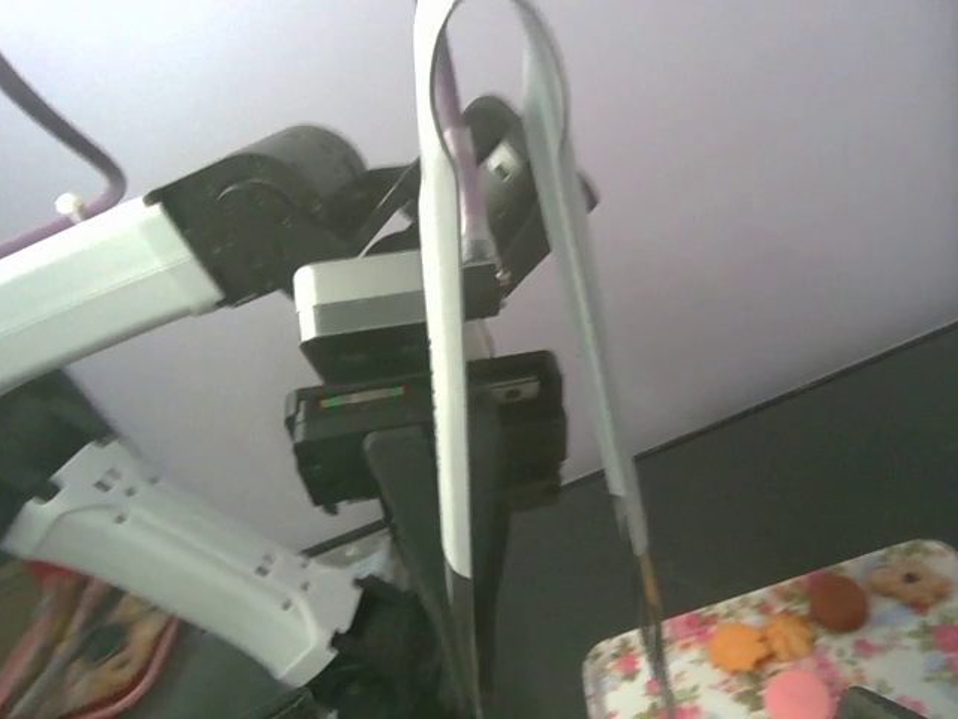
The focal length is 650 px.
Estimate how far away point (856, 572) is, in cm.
50.5
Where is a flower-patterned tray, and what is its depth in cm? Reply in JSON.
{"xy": [915, 655], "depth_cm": 44.3}
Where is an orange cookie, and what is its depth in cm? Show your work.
Location: (734, 647)
Edges: (705, 647), (767, 647)
Size in pixels = 767 - 705 = 62 px
Actual size ≈ 4.5 cm
Depth = focal length · actual size / size in pixels = 650 · 4.5 / 62 = 47.2 cm
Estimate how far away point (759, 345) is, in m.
0.785
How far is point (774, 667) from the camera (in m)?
0.469
